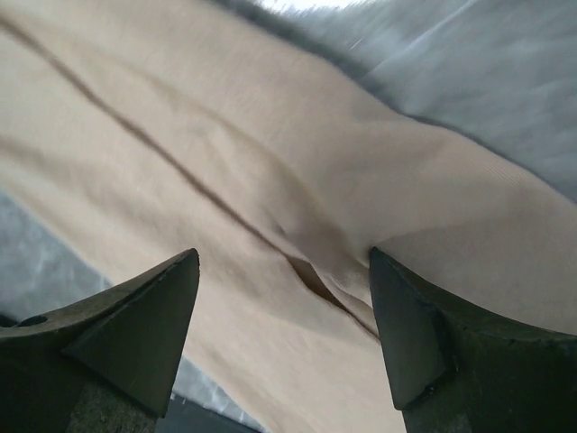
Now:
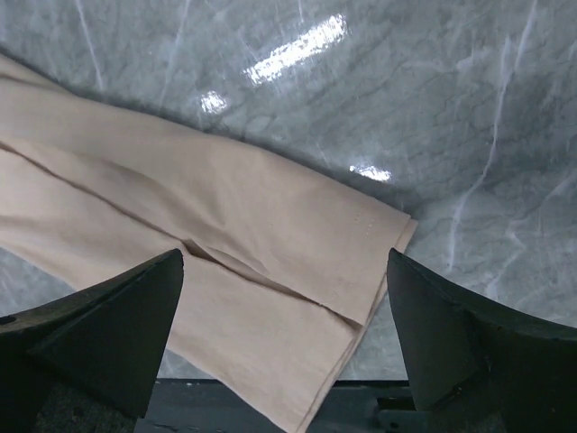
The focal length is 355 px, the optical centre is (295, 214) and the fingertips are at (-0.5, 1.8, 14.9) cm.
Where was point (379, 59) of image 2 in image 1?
out of view
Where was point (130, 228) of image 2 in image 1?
[204, 213]
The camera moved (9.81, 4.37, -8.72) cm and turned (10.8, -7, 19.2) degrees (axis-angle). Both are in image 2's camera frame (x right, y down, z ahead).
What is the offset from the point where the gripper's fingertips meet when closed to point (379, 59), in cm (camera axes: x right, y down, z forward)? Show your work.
Same point in image 1: out of view, so can't triangulate
Estimated depth ~ 15.6 cm
Right of the camera = (x - centre x) * depth / focal length = (379 - 295) * 15.6 / 355 = 3.7 cm
Down from the camera = (y - centre y) * depth / focal length = (59 - 214) * 15.6 / 355 = -6.8 cm
From the fingertips = (right, down, depth) - fingertips = (3.7, -6.8, 15.6) - (-0.5, 1.8, 14.9) = (4.2, -8.6, 0.7) cm
Between the fingers? no
